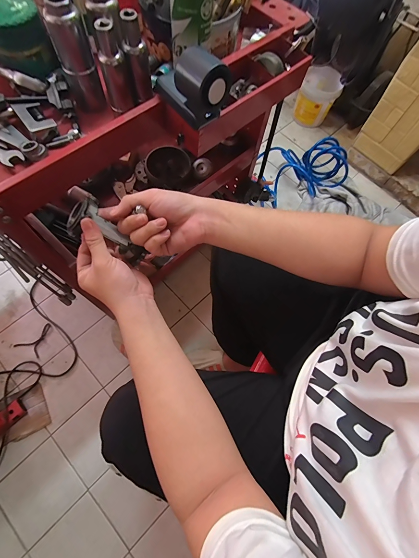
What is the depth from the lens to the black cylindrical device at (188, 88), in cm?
38.8
